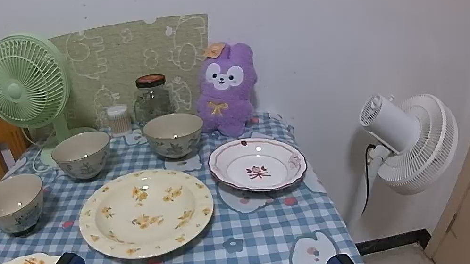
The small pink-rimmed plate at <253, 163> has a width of 176 mm.
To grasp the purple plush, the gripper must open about 116 mm.
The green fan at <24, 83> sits 470 mm from the camera.
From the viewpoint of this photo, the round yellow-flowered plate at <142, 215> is 455 mm away.
